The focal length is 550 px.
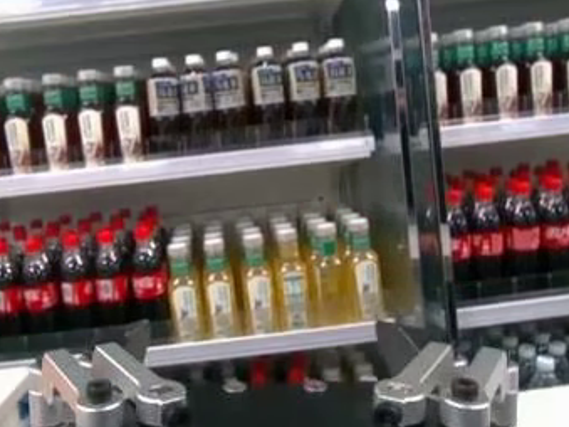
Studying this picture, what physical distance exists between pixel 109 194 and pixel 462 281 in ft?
2.764

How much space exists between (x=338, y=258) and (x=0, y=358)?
69.5cm

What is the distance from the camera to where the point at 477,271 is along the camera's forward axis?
116.1cm

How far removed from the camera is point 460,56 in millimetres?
1145

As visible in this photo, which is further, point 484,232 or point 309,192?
point 309,192

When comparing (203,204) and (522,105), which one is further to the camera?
(203,204)

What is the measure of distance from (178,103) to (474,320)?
72.0 centimetres

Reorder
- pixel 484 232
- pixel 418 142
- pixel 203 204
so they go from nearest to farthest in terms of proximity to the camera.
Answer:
pixel 418 142 → pixel 484 232 → pixel 203 204

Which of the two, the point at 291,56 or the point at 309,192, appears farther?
the point at 309,192

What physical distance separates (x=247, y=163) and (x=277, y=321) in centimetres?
32.0

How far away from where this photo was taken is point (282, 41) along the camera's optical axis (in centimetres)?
137.5

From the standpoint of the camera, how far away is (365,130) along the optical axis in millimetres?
1109

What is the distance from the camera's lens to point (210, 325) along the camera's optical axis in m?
1.097

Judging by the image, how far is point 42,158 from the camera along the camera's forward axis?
1060 millimetres

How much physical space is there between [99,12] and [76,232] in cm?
45.3

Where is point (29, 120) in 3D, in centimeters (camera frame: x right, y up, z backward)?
(-50.9, 18.5, -104.6)

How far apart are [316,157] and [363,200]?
20.2 cm

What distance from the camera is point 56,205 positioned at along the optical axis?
4.440ft

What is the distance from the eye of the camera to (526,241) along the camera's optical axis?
1.159 meters

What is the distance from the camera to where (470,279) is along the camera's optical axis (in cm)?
116.4

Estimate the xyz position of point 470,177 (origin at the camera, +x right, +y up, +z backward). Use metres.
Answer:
(0.452, 0.090, -1.392)

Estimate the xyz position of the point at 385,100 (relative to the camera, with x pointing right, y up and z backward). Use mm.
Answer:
(184, 211, -1033)

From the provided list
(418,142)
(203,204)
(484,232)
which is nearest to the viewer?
(418,142)
